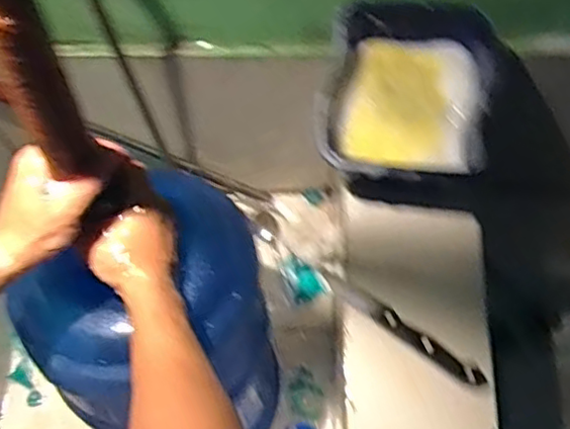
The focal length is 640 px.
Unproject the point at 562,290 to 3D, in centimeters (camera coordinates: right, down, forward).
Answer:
(42.7, 11.7, 99.1)

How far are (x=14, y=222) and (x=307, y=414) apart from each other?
1.842 feet

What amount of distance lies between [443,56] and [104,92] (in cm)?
44.5

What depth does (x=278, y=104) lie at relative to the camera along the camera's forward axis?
102.6 cm

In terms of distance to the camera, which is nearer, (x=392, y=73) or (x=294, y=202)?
(x=392, y=73)

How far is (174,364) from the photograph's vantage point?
0.452 m

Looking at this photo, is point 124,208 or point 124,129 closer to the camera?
point 124,208

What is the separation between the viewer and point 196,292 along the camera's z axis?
1.931 ft

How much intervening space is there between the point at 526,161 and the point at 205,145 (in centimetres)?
51.8

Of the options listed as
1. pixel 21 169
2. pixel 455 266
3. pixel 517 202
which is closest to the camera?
pixel 21 169

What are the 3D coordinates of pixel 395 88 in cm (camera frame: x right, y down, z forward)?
(11.3, -12.9, 65.3)

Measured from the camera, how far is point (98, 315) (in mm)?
570

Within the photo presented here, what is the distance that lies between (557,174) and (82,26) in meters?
0.745

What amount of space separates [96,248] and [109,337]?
9.0 centimetres

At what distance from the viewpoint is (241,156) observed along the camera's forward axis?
42.98 inches

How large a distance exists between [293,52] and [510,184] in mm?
455

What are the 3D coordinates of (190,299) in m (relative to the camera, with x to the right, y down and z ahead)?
(-0.086, 0.078, 0.584)

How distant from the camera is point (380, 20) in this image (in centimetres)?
67.9

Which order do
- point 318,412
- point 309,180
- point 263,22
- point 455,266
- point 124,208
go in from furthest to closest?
point 309,180 → point 318,412 → point 263,22 → point 455,266 → point 124,208

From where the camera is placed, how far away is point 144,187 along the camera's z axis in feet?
1.775

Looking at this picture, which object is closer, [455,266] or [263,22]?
[455,266]

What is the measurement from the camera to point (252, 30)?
2.500ft

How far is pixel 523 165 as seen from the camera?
3.333 ft
